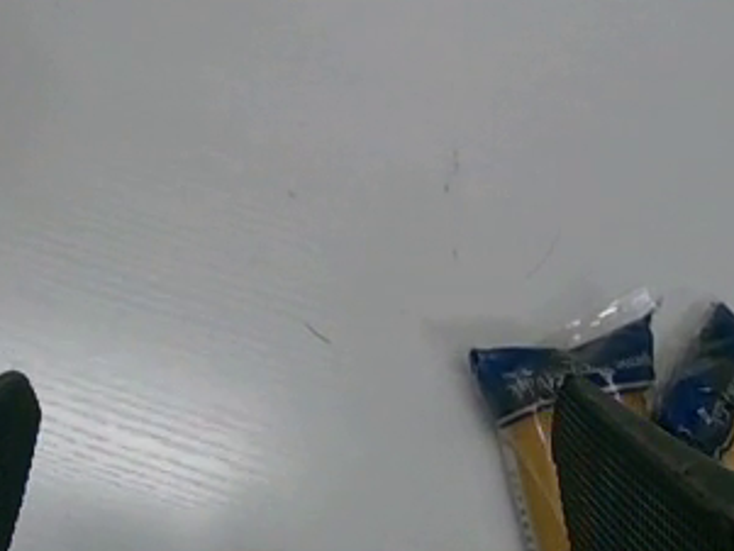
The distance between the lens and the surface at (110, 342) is 0.364 m.
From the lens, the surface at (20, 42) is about 0.384 m away.
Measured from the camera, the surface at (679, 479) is 0.101 m away.
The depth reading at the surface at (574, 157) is 0.428 m.
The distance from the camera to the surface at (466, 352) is 0.395 m.
